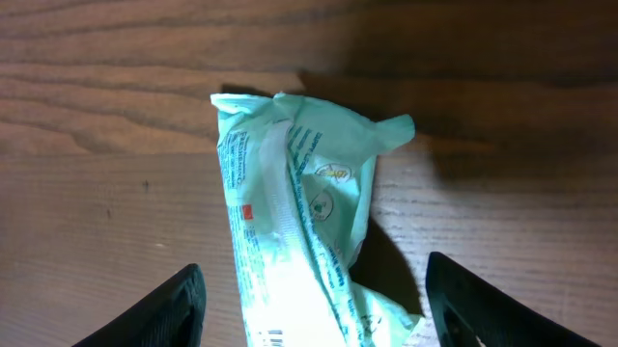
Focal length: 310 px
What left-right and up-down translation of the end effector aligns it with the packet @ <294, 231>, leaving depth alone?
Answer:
Left: 0.4 cm, up: 1.3 cm.
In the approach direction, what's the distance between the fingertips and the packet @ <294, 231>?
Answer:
1.0 cm.
